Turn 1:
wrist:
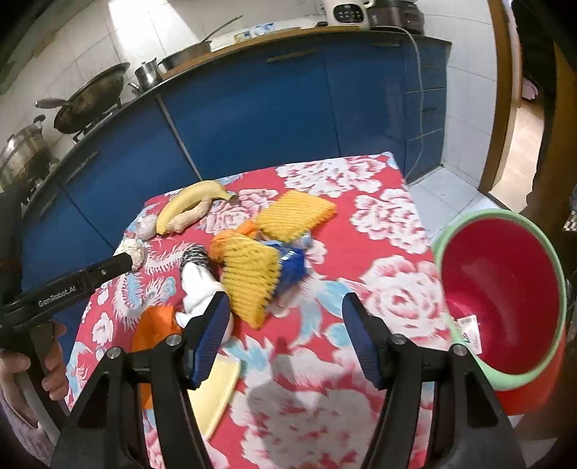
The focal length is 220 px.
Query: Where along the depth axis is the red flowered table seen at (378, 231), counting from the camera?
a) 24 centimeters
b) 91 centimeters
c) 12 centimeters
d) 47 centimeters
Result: a) 24 centimeters
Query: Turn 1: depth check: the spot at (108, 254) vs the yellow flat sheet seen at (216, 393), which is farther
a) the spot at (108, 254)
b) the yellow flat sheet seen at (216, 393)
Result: a) the spot at (108, 254)
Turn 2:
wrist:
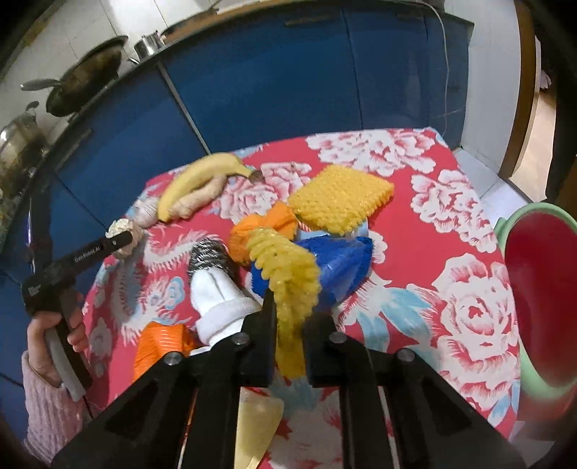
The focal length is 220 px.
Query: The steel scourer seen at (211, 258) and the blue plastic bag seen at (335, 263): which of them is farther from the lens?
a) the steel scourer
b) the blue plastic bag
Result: a) the steel scourer
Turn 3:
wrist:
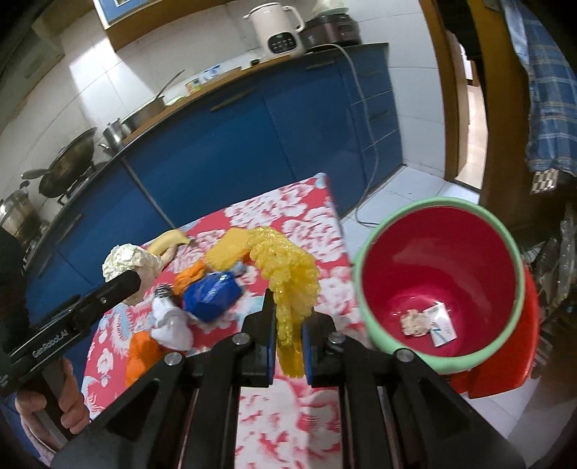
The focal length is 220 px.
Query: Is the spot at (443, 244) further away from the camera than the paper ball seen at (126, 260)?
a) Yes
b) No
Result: a) Yes
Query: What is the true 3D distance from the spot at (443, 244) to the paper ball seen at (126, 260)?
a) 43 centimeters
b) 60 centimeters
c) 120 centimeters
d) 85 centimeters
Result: a) 43 centimeters
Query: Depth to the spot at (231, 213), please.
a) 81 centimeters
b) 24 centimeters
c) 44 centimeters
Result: c) 44 centimeters
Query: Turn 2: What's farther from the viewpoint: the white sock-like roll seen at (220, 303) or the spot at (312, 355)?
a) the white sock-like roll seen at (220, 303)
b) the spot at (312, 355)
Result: a) the white sock-like roll seen at (220, 303)
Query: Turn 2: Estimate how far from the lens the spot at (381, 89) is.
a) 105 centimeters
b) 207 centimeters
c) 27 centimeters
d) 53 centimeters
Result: d) 53 centimeters
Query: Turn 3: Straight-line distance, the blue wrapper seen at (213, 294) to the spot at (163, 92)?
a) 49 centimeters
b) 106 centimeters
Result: b) 106 centimeters
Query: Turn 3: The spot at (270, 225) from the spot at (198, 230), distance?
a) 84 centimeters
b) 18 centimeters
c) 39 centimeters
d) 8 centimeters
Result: b) 18 centimeters
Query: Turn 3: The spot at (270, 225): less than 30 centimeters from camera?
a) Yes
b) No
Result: b) No
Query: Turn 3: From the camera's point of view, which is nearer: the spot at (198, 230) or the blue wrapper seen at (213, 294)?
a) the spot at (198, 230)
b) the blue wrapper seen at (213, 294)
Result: b) the blue wrapper seen at (213, 294)
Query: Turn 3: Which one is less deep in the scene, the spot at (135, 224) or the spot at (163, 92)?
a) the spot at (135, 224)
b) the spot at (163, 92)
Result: a) the spot at (135, 224)
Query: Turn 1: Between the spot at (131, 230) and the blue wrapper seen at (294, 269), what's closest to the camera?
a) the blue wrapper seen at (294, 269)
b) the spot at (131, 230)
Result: a) the blue wrapper seen at (294, 269)
